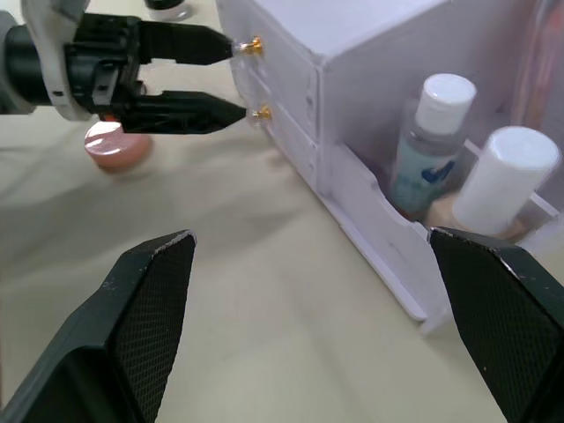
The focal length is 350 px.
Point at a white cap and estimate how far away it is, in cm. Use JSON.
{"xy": [449, 94], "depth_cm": 14.9}
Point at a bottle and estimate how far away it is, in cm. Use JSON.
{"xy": [432, 138], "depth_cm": 16.4}
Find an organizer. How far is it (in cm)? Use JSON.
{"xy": [336, 68], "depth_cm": 16.8}
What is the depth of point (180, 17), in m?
0.445
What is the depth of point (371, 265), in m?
0.226
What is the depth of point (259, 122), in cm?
30.7
